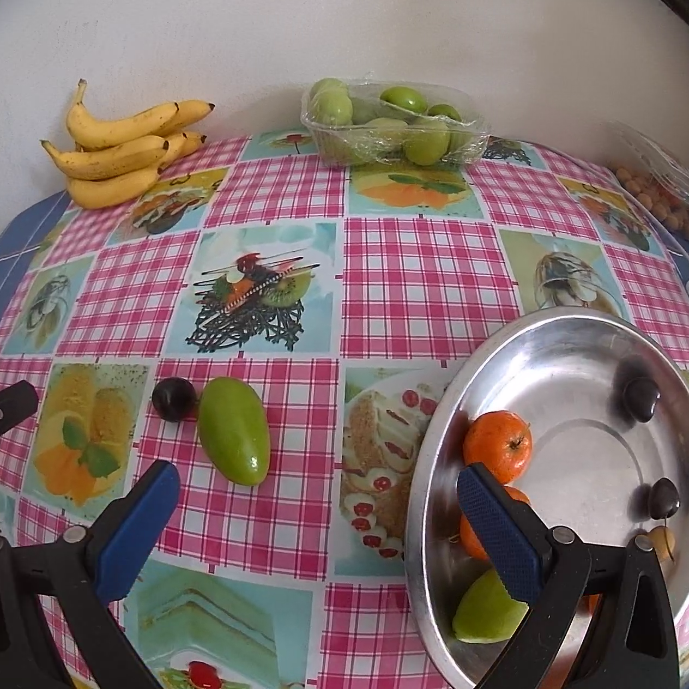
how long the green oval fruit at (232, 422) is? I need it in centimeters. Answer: 5.1 centimeters
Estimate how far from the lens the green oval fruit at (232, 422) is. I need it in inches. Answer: 6.0 inches
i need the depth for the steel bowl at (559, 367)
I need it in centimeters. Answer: 16.7 centimeters
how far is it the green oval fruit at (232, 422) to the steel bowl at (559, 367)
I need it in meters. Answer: 0.192 meters
